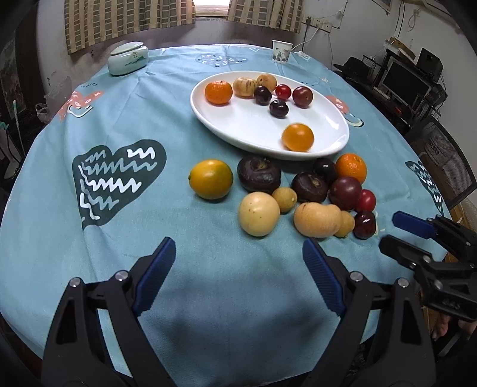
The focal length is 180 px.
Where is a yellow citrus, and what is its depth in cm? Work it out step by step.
Pixel: (211, 179)
Edge pixels: (190, 171), (230, 187)
Apparent size = sqrt((230 - 190)^2 + (187 - 171)^2) = 43 px
Physical size ≈ 4.1 cm
Distance from the camera = focal length * physical size / apparent size = 180 * 4.1 / 43 = 17.2 cm
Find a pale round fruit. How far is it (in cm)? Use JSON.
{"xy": [258, 217], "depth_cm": 14.3}
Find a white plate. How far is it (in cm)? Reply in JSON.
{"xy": [244, 131], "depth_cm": 24.5}
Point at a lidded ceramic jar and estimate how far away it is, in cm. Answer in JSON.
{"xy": [128, 58], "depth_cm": 34.8}
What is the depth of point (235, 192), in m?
0.19
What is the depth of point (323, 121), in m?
0.29
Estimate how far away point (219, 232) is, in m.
0.16
